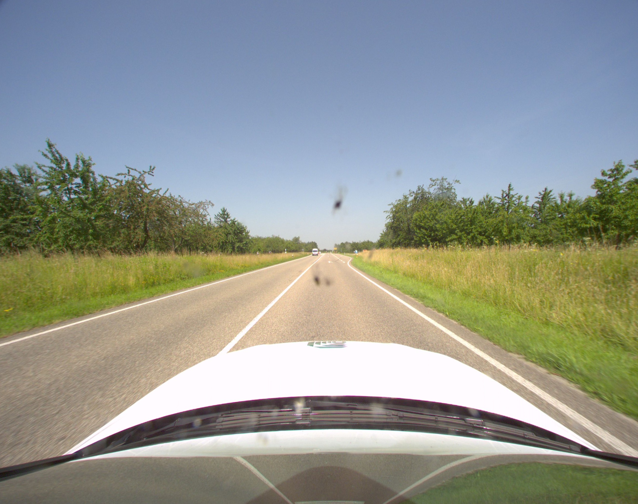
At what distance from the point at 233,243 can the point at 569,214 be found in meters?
42.6

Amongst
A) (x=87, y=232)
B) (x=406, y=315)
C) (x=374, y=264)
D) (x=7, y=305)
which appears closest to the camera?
(x=406, y=315)

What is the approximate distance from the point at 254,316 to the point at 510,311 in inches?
242

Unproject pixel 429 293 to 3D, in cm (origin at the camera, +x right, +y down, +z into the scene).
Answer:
(332, 133, 744)

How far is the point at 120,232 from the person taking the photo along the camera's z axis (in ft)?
71.3

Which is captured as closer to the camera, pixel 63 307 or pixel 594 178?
pixel 63 307

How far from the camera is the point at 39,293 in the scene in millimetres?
7078

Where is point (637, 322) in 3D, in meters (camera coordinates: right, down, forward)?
(5.23, 1.18, 3.97)

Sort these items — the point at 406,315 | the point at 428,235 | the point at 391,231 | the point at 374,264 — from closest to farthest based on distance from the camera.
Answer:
the point at 406,315 < the point at 374,264 < the point at 428,235 < the point at 391,231

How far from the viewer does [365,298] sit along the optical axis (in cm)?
768

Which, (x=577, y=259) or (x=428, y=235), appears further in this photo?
(x=428, y=235)

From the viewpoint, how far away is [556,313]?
16.4 ft

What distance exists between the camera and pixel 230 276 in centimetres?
1514

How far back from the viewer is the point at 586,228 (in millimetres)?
14779

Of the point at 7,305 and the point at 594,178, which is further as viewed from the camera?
the point at 594,178

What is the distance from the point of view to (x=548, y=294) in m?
5.36

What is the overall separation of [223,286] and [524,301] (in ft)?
34.8

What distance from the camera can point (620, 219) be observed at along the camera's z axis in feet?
43.9

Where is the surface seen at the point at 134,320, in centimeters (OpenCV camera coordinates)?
(-439, 159, 554)

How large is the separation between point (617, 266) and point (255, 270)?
19298mm

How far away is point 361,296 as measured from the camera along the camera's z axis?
8053mm

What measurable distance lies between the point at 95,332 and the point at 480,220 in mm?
28799

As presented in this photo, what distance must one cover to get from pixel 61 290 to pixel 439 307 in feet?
37.7
